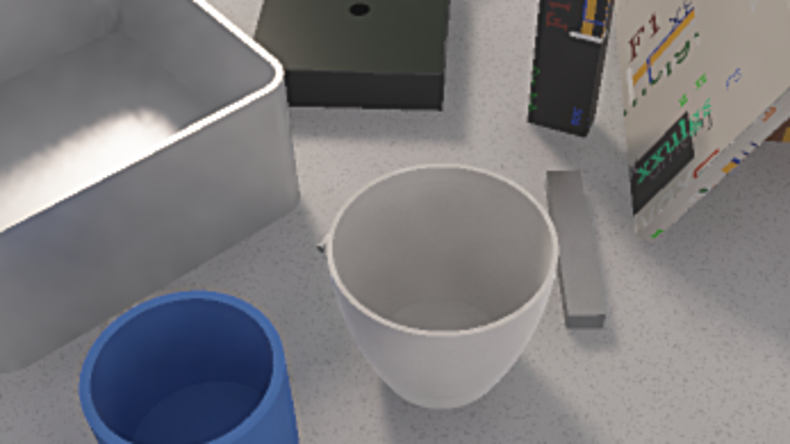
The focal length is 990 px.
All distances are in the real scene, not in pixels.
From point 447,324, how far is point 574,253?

0.05 m.

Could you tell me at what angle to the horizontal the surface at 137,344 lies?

90°.

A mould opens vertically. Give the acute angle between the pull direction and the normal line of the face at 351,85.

90°.

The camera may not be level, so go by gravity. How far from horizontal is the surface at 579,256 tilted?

0°.

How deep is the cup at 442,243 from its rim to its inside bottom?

0.05 m.

